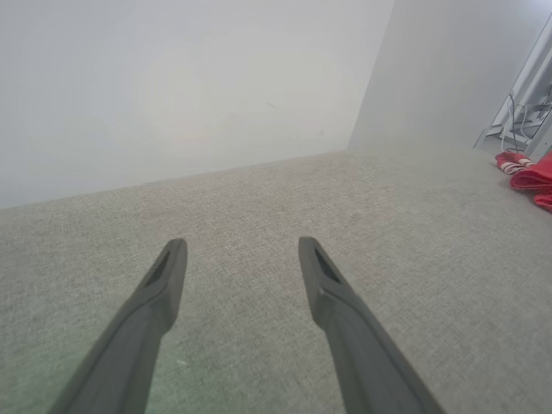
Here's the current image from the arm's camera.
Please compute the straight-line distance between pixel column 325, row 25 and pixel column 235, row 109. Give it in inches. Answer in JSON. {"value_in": 8.2}
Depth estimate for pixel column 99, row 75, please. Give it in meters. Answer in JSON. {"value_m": 0.301}
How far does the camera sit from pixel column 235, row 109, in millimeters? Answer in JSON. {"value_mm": 442}
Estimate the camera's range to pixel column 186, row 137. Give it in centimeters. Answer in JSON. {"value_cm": 41.4}
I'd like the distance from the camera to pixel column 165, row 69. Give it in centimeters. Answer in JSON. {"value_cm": 34.4}
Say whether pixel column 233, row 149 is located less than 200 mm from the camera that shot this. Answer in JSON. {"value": false}
